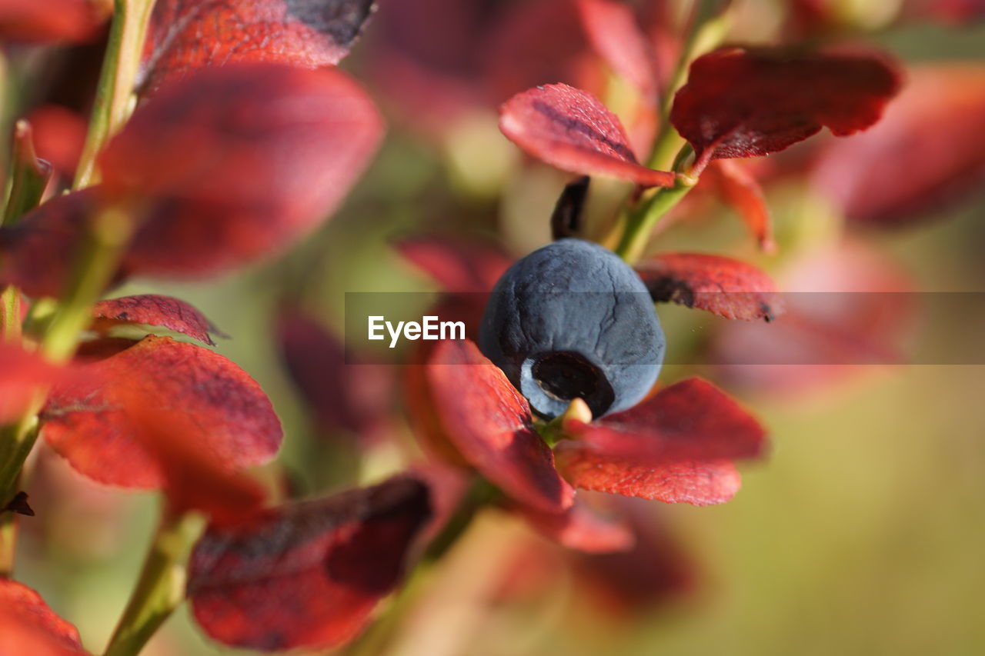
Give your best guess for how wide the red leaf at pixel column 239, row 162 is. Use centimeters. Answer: 0.7
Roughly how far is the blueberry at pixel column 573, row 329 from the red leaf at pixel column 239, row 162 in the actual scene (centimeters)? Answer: 1.7
